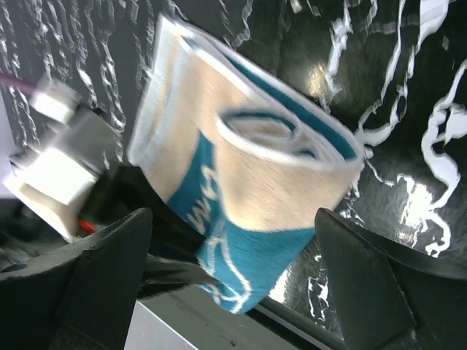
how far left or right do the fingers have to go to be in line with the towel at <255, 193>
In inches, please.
0.5 in right
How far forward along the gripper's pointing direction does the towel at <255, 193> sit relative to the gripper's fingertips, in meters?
about 0.021 m
